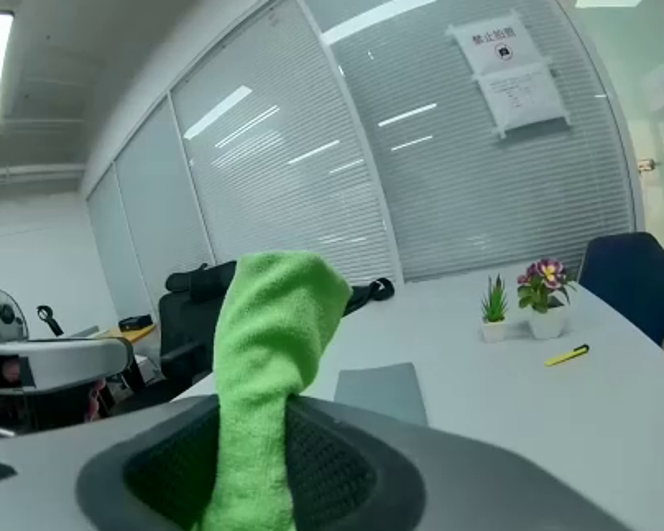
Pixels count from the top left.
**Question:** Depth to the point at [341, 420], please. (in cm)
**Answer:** 7.7 centimetres

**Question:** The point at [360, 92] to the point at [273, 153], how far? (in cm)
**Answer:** 51.2 centimetres

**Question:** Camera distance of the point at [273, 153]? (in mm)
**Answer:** 1206 millimetres

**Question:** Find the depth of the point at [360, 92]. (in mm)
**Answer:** 1013 millimetres

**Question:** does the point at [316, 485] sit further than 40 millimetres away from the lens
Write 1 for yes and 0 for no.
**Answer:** 1

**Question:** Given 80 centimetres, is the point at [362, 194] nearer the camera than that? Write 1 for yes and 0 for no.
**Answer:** 0

